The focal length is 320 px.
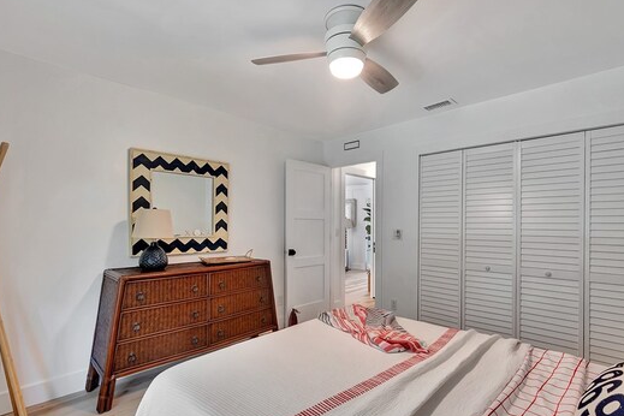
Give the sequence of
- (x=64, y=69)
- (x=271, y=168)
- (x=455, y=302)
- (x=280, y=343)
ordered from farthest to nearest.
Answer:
(x=271, y=168), (x=455, y=302), (x=64, y=69), (x=280, y=343)

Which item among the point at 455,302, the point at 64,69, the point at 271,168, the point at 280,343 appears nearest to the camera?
the point at 280,343

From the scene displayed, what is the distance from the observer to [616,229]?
2.33 metres

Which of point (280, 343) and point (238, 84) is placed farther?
point (238, 84)

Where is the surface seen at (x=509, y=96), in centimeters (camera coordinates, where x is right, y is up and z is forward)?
(173, 97, 282)

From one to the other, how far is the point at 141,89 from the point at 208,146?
28.2 inches

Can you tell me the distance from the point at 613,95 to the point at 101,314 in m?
4.13

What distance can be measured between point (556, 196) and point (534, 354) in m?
1.53

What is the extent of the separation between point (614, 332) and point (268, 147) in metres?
3.49

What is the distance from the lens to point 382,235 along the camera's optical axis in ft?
11.9

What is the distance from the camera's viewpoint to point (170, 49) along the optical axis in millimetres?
2104

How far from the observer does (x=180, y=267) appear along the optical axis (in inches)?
103

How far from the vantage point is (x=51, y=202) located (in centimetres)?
227

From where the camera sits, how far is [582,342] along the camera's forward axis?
95.5 inches

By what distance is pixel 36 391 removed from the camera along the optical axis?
7.04ft

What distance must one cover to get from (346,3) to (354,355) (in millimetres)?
1783

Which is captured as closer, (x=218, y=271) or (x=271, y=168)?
(x=218, y=271)

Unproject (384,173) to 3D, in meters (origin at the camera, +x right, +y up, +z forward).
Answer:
(0.83, 0.39, 3.67)

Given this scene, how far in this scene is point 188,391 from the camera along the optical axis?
1.22 metres

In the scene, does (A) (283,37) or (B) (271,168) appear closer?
(A) (283,37)

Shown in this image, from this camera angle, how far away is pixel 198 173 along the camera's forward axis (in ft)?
9.99

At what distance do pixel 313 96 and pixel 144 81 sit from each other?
1.36 metres

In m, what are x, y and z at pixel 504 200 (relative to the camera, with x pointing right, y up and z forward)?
(1.74, 0.07, 2.85)
